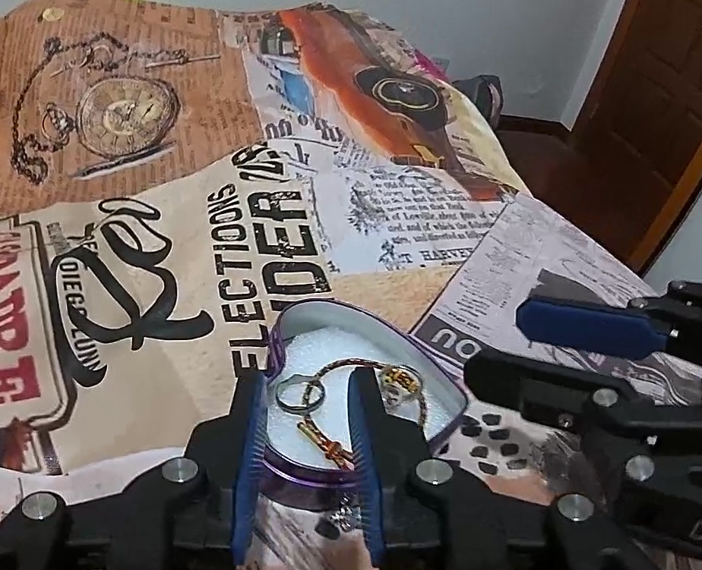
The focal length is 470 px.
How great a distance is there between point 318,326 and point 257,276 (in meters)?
0.07

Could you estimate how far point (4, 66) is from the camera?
1.406ft

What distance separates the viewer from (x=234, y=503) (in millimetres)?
73

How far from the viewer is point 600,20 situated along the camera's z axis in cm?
172.1

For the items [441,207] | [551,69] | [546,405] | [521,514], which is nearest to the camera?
[521,514]

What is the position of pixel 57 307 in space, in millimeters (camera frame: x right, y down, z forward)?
(-170, 15, 234)

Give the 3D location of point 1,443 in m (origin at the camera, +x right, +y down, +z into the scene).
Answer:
(-0.166, 0.080, 0.169)

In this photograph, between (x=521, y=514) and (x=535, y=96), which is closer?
(x=521, y=514)

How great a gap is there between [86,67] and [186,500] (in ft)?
1.93

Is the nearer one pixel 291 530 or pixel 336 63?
pixel 291 530

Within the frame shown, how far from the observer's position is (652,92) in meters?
1.56

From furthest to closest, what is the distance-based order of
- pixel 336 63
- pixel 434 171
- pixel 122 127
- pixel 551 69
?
pixel 551 69 > pixel 336 63 > pixel 122 127 > pixel 434 171

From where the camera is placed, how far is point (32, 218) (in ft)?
1.24

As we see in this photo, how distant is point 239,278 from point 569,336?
0.19m

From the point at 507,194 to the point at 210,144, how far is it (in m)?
0.32

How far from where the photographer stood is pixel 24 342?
210 millimetres

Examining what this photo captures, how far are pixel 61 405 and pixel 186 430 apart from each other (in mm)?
77

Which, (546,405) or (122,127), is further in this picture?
(122,127)

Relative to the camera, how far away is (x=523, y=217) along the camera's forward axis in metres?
0.40

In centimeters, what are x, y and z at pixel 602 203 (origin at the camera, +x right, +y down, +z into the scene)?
(111.6, -34.7, 183.1)

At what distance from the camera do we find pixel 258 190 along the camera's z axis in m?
0.33

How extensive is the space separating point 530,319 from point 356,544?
0.12 meters

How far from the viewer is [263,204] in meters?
0.32
